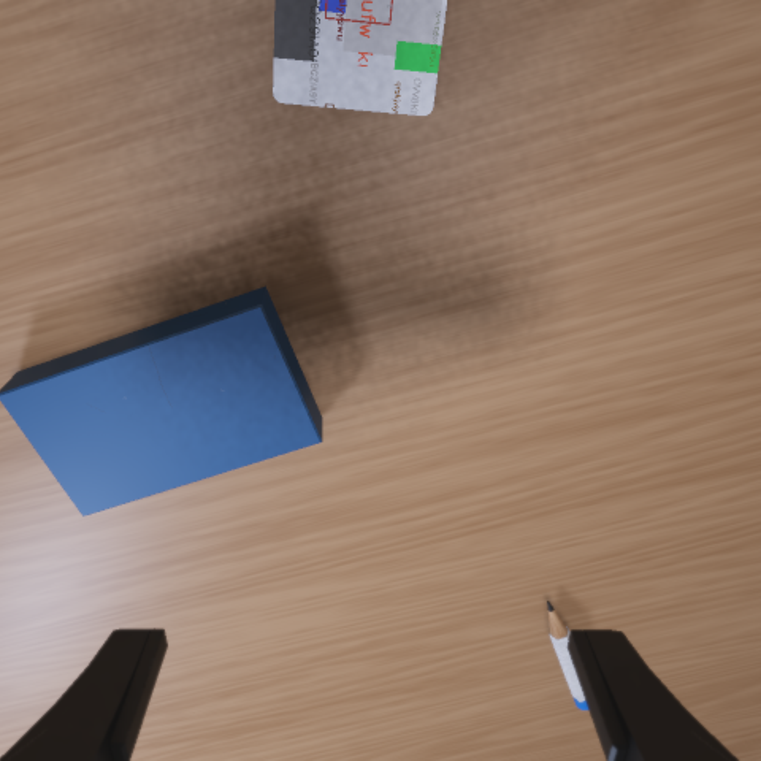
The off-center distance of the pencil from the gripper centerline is 10.5cm to the right.
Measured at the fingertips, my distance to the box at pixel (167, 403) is 15.4cm.
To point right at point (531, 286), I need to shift 6.6cm to the right and 1.1cm up.
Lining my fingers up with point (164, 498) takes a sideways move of 9.1cm to the left.
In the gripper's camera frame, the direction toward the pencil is down.
